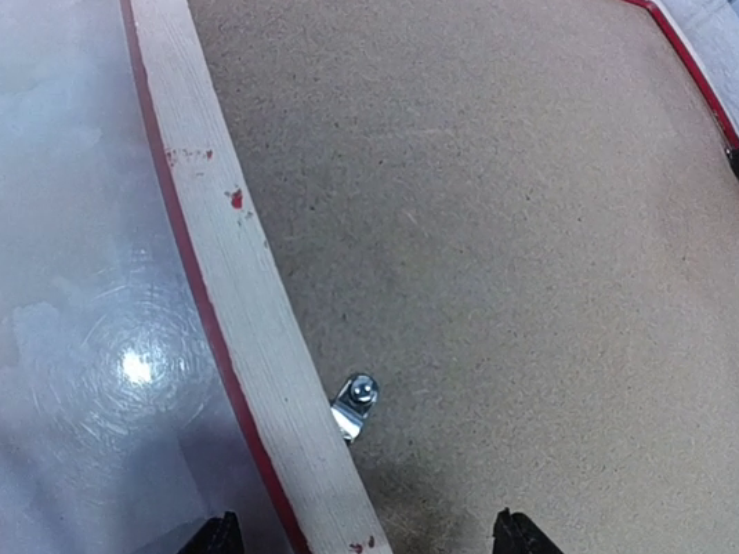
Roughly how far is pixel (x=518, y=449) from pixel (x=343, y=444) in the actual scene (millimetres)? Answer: 52 millimeters
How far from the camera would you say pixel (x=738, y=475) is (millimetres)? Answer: 150 millimeters
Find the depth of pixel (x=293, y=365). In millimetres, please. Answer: 94 millimeters
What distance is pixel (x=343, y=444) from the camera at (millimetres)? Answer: 91 millimeters
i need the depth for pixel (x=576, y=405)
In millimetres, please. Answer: 128 millimeters
